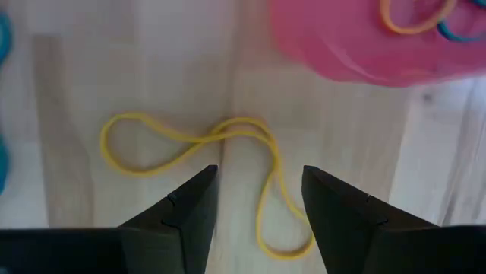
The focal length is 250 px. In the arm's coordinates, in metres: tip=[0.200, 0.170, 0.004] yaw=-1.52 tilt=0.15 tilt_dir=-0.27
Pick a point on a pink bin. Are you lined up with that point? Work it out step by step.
Pink bin: at (332, 35)
Where the gripper would land: (261, 166)
Gap right in the image ≈ 0.032 m
Gap up in the image ≈ 0.062 m
Image right, in the arm's axes = (cos(yaw), sin(yaw)) = (cos(-1.52), sin(-1.52)) = (0.051, -0.999)
Image up, in the arm's axes = (-sin(yaw), cos(yaw)) = (0.999, 0.051)
Move = gap right · image right + gap up · image up = 0.032 · (0.051, -0.999) + 0.062 · (0.999, 0.051) = (0.064, -0.029) m
Goal = tip + move = (0.200, 0.170) + (0.064, -0.029) = (0.264, 0.141) m
Length of the move = √(0.064² + (-0.029)²) = 0.070 m
Lined up (within 0.02 m)? 0.070 ≥ 0.02, so no
